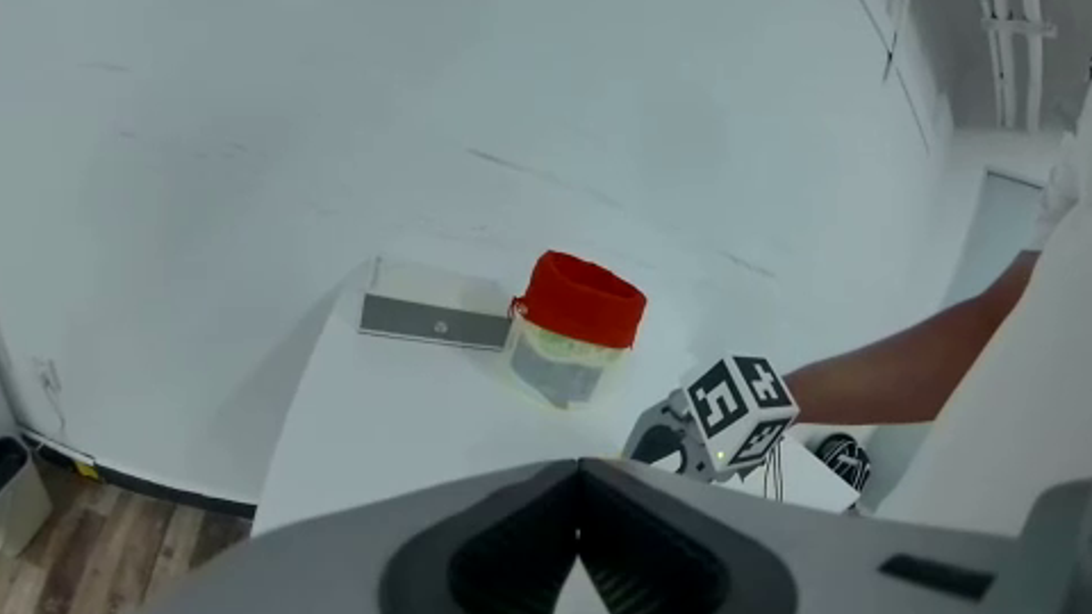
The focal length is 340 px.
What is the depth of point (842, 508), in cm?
44.2
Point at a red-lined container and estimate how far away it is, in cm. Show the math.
Pixel: (574, 324)
Endpoints: (518, 299), (619, 361)
Size in the image = √((619 − 518)² + (361 − 299)²) = 119 px
Physical size ≈ 16.9 cm
Distance from the camera = focal length × physical size ÷ size in the image = 340 × 16.9 ÷ 119 = 48.3 cm
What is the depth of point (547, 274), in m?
0.464
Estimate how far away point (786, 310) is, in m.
1.109
